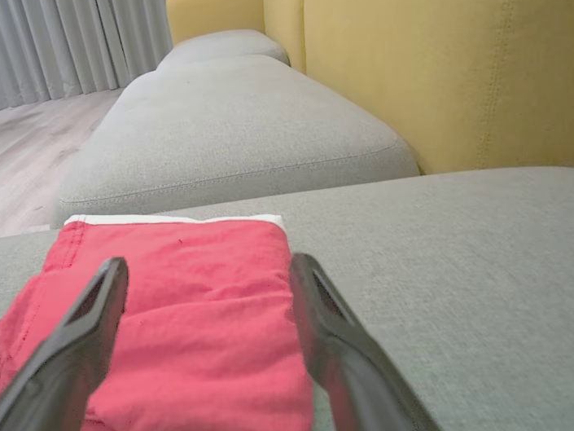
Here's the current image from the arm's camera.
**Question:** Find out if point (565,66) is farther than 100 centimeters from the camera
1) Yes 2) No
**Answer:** 2

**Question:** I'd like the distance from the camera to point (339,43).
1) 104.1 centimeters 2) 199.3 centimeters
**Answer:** 1

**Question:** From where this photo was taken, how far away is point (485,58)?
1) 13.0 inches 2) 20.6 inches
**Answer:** 2

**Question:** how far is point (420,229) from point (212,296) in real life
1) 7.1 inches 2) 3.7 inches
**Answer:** 1

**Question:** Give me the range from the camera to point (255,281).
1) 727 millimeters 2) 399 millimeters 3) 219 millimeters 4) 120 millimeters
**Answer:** 3

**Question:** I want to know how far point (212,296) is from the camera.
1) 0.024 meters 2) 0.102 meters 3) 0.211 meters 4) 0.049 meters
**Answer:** 3

